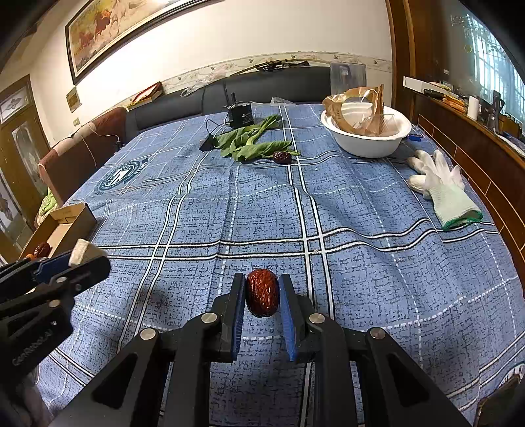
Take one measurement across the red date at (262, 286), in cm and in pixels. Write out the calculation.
Actual size ≈ 2.9 cm
Edges: (262, 268), (262, 317)
Size in the image = 317 - 268 = 49 px
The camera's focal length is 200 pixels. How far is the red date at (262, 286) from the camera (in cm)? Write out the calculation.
Distance = focal length · actual size / size in the image = 200 · 2.9 / 49 = 11.8 cm
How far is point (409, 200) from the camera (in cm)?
17.5
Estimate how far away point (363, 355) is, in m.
0.06
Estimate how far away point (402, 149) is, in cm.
27.0
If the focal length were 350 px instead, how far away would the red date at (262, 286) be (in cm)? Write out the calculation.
Distance = focal length · actual size / size in the image = 350 · 2.9 / 49 = 20.7 cm
